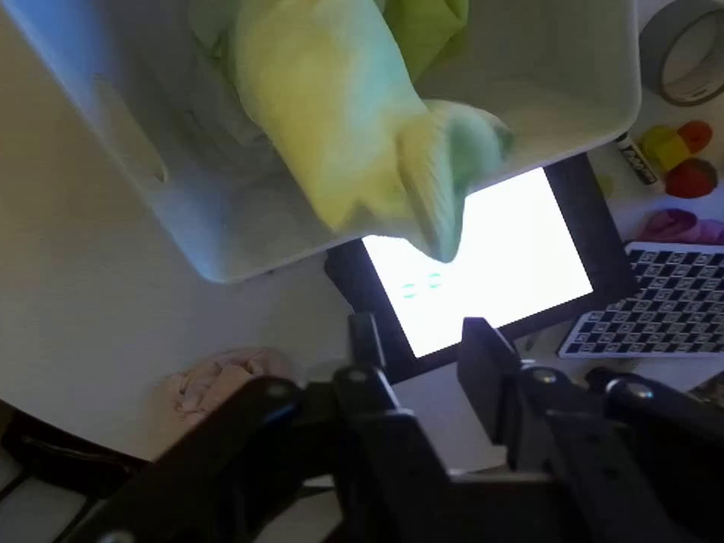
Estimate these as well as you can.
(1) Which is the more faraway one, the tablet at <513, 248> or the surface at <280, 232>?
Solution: the tablet at <513, 248>
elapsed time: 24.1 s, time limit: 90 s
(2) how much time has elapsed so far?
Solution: 24.1 seconds
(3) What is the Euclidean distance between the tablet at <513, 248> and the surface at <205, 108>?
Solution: around 35.1 cm
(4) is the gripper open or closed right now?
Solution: the gripper is open, with a gap between its fingers.
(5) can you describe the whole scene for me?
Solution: a black gripper is reaching over a light-coloured table. a white bin with yellow-green cloth in it sits at the top, next to a dark-framed device with a bright white screen. around them are a pinkish bunched cloth, a roll of tape, a marker, some small colourful items and a black and white patterned board.
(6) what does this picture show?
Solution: a robot gripper's view of a cluttered table with a white bin holding yellow-green cloth, a glowing screen and assorted small items.
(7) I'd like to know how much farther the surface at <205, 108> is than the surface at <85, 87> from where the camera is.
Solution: around 12.9 cm
